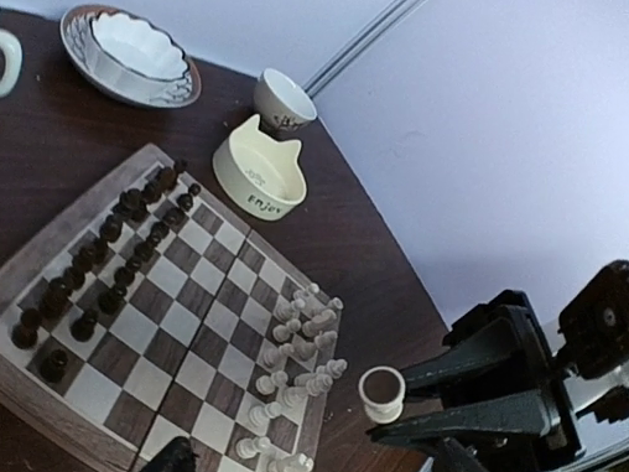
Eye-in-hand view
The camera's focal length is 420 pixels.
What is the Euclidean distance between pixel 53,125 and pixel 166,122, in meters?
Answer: Around 0.161 m, point to point.
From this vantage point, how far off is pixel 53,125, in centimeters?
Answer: The depth is 34.8 cm.
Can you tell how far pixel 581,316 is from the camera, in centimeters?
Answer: Somewhere near 14.8 cm.
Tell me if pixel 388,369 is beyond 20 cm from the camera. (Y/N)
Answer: N
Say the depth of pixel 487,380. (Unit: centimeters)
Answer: About 19.0 cm from the camera.
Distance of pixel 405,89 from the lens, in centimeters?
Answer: About 84.0 cm from the camera.
